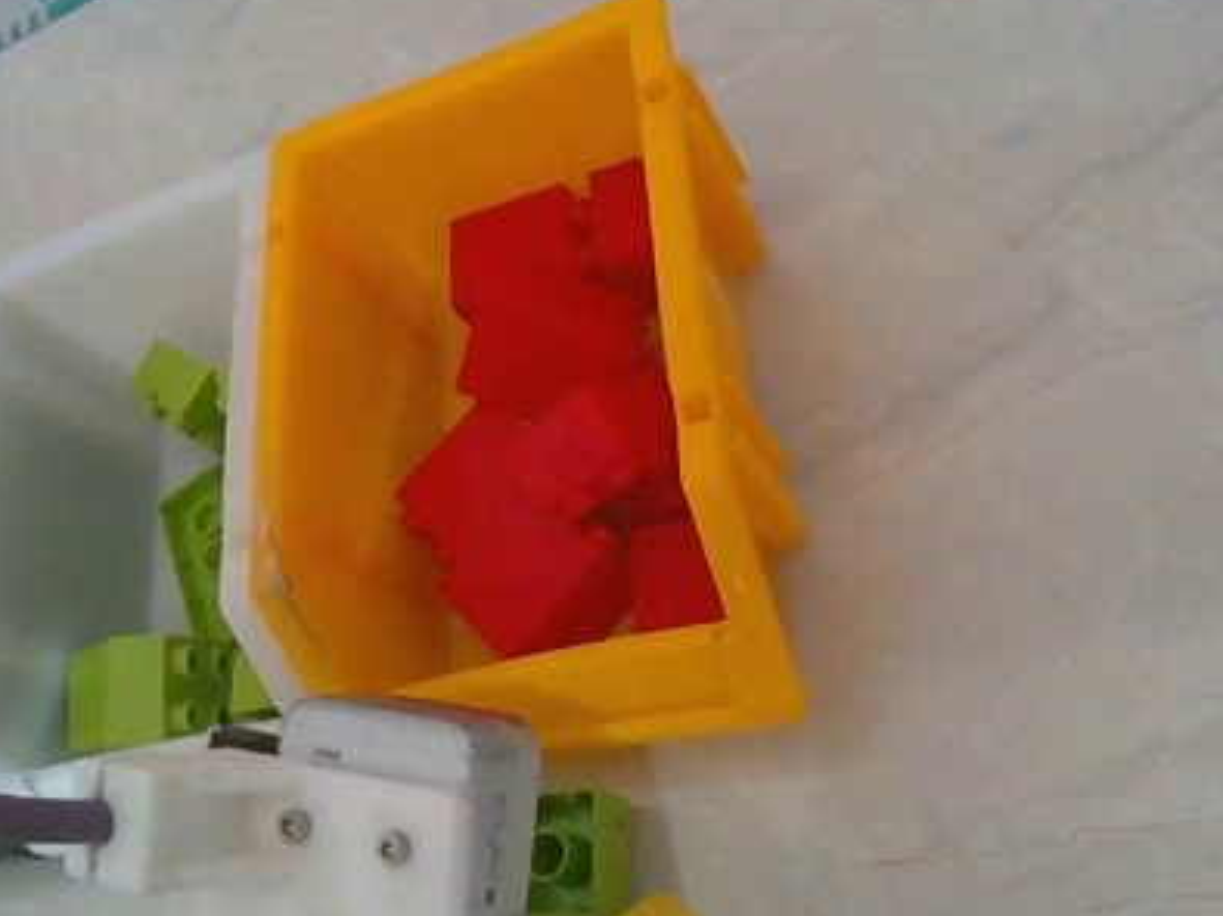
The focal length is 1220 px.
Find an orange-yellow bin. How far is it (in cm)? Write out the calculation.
Position in the image: (370, 184)
Opposite edges: (456, 69), (553, 745)
Size in the image = sqrt((553 - 456)**2 + (745 - 69)**2) = 683 px
Physical size ~ 18.0 cm
Depth = focal length * physical size / size in the image = 1220 * 18.0 / 683 = 32.2 cm
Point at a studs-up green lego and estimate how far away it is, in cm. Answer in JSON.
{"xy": [585, 855], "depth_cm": 30.1}
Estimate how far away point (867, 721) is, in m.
0.302
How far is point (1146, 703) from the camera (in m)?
0.276
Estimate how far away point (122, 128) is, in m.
0.518
